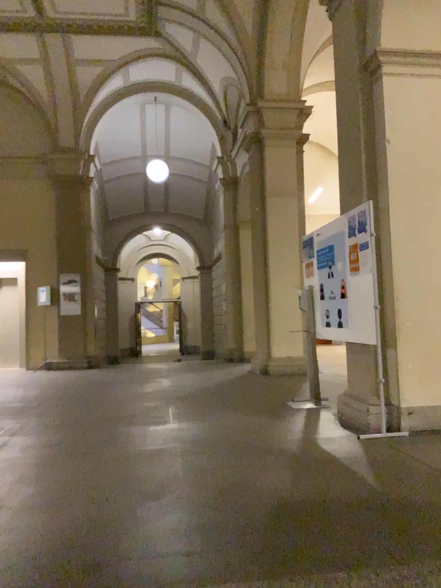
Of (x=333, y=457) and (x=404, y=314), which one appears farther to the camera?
(x=404, y=314)

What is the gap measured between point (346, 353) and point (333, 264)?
0.91 m

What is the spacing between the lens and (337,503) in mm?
2553

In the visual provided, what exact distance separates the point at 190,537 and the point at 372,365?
8.23 ft

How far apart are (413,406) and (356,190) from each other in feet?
6.31

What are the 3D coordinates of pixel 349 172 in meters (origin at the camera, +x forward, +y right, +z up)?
(4.55, 1.20, 1.07)

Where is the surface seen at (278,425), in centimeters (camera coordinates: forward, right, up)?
(432, 51, -121)

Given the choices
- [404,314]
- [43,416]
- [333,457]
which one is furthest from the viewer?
[43,416]

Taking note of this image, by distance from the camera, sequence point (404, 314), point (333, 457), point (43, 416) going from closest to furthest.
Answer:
point (333, 457) < point (404, 314) < point (43, 416)

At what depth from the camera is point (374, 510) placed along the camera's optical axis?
8.05 feet

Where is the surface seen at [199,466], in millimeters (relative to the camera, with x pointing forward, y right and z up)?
(3230, -130, -1176)

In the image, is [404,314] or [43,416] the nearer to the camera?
[404,314]

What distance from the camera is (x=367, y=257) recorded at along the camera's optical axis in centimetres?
405

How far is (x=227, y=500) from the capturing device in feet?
8.60

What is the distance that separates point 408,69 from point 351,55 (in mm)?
568

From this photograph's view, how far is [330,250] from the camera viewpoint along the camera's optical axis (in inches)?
191

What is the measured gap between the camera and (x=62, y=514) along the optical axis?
254cm

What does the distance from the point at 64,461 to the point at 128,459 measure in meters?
0.46

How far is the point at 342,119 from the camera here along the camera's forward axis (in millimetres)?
4699

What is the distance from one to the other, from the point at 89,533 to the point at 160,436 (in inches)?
68.4

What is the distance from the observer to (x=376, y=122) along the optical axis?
14.0 feet

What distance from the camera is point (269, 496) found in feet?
8.77
